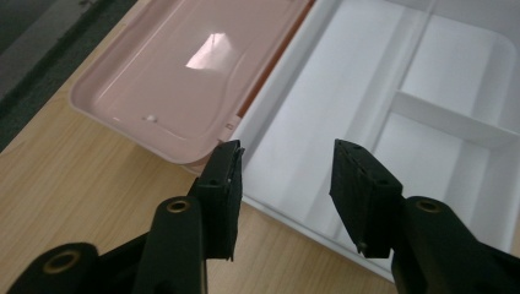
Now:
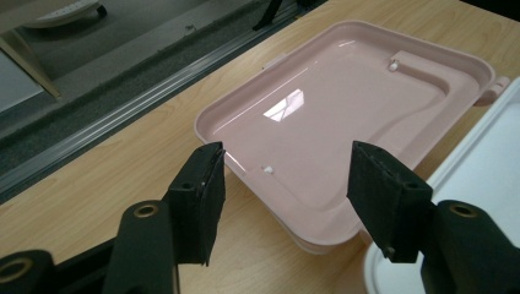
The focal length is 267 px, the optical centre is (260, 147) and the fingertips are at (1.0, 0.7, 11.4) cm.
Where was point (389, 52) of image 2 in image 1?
out of view
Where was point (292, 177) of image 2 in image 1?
[175, 118]
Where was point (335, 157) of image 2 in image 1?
[210, 87]
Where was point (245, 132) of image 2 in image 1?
[127, 91]
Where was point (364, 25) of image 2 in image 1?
out of view
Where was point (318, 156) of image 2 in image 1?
[195, 91]
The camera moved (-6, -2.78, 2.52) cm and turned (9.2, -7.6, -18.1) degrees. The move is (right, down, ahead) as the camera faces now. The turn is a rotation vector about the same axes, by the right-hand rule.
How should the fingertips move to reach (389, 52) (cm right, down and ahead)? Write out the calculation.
Same point in image 1: out of view, so can't triangulate
Estimated depth: about 26.8 cm
Right of the camera: about 13.1 cm
Down from the camera: about -9.7 cm
Offset = (right, down, depth) - fingertips = (13.1, -9.7, 26.8) - (1.0, 0.7, 11.4) = (12.1, -10.4, 15.4) cm
Would closing now pinch that exact spot? no
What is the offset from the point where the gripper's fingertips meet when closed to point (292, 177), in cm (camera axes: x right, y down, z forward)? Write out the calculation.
Same point in image 1: (175, 118)
Lens distortion: small
Without the rotation = (175, 118) rotated by (-9.2, 7.6, 18.1) degrees = (219, 142)
Parallax in x = 219 - 292 = -73 px
Pixels from centre = 219 - 260 = -41 px
Depth = (focal length * move right - pixels from centre * move ahead) / parallax = (267 * (-6) - (-41) * 2.52) / (-73) = (-1602 - (-103.32)) / (-73) = -1498.68 / (-73) = 20.5 cm
Right of the camera = (x - centre x) * depth / focal length = (292 - 260) * 20.5 / 267 = 2.5 cm
Down from the camera = (y - centre y) * depth / focal length = (177 - 147) * 20.5 / 267 = 2.3 cm
Offset = (right, down, depth) - fingertips = (2.5, 2.3, 20.5) - (1.0, 0.7, 11.4) = (1.5, 1.6, 9.1) cm
Would closing now pinch that exact spot? no
